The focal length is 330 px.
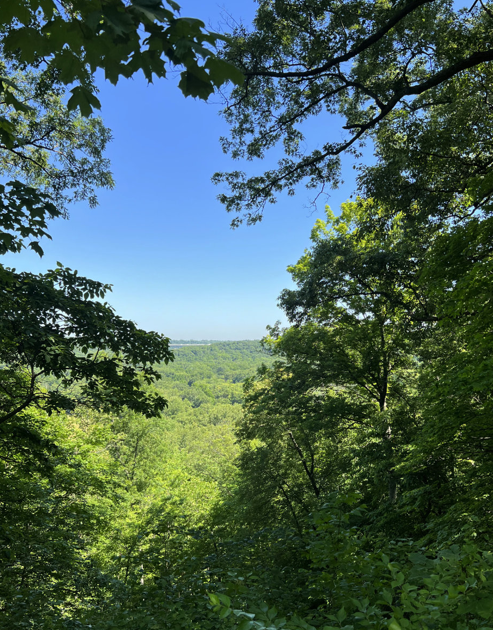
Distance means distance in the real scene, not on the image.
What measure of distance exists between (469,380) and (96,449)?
15.5m

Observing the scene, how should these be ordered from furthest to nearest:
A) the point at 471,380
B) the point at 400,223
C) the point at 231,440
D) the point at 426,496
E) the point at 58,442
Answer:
the point at 231,440
the point at 58,442
the point at 400,223
the point at 426,496
the point at 471,380

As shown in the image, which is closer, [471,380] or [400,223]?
[471,380]

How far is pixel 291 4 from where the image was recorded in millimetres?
5038

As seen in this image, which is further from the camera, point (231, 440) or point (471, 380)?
point (231, 440)

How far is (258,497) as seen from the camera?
12.3 meters

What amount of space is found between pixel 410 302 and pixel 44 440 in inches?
362

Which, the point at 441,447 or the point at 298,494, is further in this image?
the point at 298,494

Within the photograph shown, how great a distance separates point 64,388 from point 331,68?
669 cm

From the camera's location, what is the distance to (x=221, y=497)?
17.7m

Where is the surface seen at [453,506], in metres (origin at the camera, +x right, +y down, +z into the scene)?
(2.92, 2.70, 4.60)

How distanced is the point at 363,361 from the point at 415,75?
25.7 feet

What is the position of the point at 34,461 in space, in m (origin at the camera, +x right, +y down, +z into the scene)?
(-3.39, 2.35, 5.21)

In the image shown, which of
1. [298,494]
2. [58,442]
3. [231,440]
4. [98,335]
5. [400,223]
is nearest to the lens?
[98,335]

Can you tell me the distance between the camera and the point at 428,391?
17.3ft

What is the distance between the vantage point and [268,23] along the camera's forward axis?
16.9 feet

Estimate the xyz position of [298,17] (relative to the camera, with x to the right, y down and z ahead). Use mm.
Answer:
(827, -4686, 5170)

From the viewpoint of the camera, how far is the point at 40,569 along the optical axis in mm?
5317

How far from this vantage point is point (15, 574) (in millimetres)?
5219

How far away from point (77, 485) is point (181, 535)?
18.7 ft

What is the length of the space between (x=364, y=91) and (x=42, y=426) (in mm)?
9454

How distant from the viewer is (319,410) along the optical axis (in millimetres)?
10831

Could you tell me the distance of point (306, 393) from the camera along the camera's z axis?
1109 centimetres
